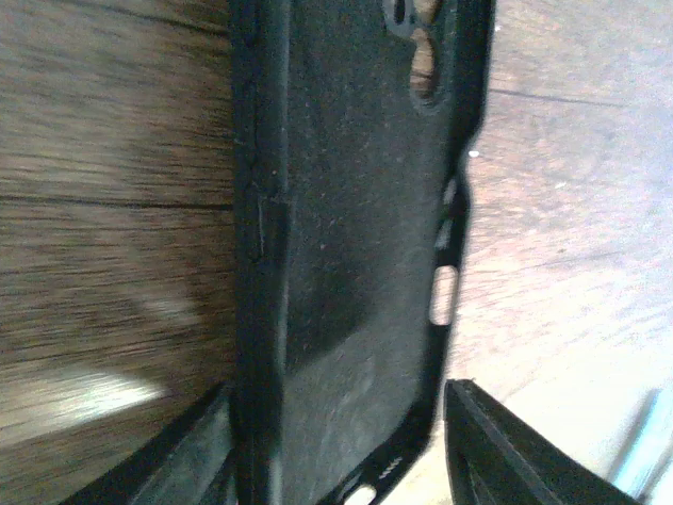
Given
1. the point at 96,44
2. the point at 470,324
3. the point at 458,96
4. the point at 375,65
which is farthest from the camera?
the point at 470,324

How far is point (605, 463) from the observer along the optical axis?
1.283ft

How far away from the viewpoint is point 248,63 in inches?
2.84

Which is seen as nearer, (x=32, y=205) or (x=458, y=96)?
(x=32, y=205)

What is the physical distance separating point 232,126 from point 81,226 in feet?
0.101

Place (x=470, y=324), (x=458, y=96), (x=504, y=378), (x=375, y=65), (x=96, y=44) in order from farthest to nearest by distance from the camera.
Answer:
(x=504, y=378) → (x=470, y=324) → (x=458, y=96) → (x=375, y=65) → (x=96, y=44)

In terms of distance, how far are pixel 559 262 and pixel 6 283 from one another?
207 millimetres

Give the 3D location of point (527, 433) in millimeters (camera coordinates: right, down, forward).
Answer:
(30, 29, 65)

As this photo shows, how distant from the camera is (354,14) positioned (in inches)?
3.38

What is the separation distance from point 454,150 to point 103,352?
0.321 ft

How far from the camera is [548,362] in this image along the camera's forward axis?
0.223 m

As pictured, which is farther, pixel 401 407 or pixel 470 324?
pixel 470 324

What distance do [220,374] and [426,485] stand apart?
0.120 metres

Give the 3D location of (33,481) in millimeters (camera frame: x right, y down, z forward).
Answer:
(-55, 41, 75)

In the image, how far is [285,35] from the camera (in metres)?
0.072

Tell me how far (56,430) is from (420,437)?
10.3 cm

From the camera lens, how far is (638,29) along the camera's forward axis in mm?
188

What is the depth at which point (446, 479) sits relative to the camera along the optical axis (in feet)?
0.591

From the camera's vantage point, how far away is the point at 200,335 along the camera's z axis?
88 millimetres

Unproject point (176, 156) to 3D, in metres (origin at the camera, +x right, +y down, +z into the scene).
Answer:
(-0.029, -0.018, 0.076)

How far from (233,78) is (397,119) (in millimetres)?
43

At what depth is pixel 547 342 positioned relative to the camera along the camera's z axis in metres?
0.215

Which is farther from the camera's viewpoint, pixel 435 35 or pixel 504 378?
pixel 504 378
